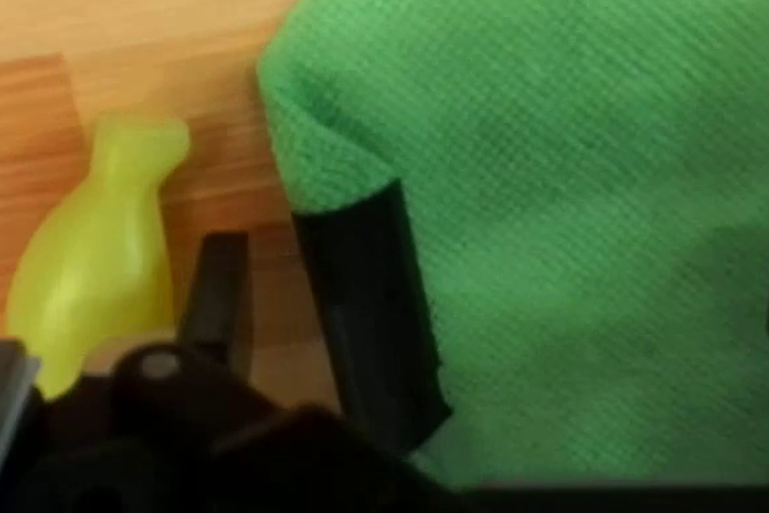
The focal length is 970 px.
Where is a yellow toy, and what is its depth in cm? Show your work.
Location: (105, 249)
Opposite edges: (24, 252), (169, 263)
Span in the image = √((169 − 24)² + (263 − 252)²) = 145 px
Real span ≈ 2.4 cm
Distance = focal length × real span ÷ span in the image = 970 × 2.4 ÷ 145 = 16.1 cm
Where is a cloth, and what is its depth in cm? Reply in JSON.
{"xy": [632, 48], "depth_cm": 16.3}
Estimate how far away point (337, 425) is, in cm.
9.5
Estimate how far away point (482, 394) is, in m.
0.181
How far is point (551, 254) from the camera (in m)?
0.174
